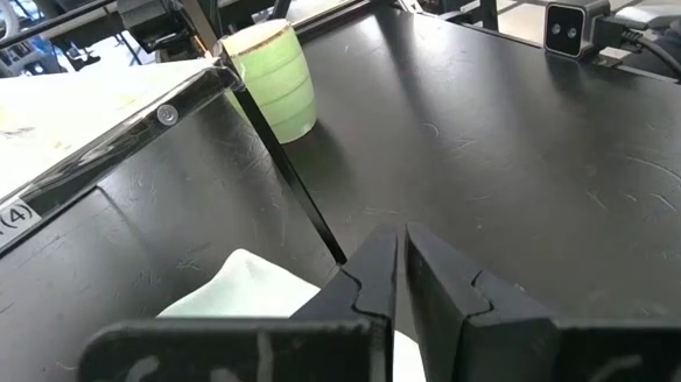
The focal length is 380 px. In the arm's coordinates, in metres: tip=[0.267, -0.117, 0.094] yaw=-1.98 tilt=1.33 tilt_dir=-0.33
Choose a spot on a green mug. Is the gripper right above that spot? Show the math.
Green mug: pixel (262, 48)
Going straight down, the gripper lands: below the picture
Error right in the picture ≈ -0.102 m
Error up in the picture ≈ 0.259 m
Picture right, in the arm's axes = (cos(yaw), sin(yaw)) = (cos(-1.98), sin(-1.98)) = (-0.398, -0.917)
Picture up, in the arm's axes = (-sin(yaw), cos(yaw)) = (0.917, -0.398)
Move = error right * picture right + error up * picture up = -0.102 * (-0.398, -0.917) + 0.259 * (0.917, -0.398) = (0.278, -0.010) m
Goal = tip + move = (0.267, -0.117) + (0.278, -0.010) = (0.545, -0.127) m
Distance to move = sqrt(0.278^2 + (-0.010)^2) = 0.278 m
Lined up (within 0.02 m)? 0.278 >= 0.02, so no
